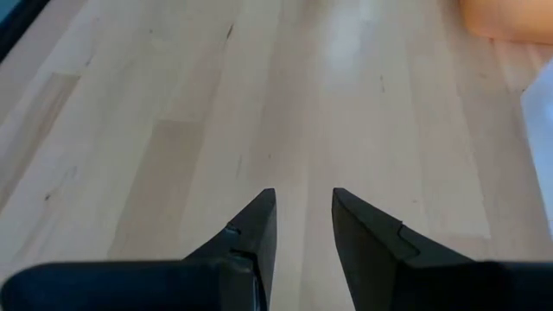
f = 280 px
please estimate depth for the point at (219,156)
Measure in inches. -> The camera is 9 inches from the point at (219,156).
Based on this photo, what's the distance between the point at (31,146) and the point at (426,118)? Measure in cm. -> Close to 35 centimetres.
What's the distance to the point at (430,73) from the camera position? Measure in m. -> It's 0.28 metres away.
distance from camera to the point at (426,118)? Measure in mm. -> Estimated at 257 millimetres.
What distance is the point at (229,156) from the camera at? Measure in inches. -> Somewhere near 9 inches.
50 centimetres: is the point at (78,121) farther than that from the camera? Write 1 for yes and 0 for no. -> 0
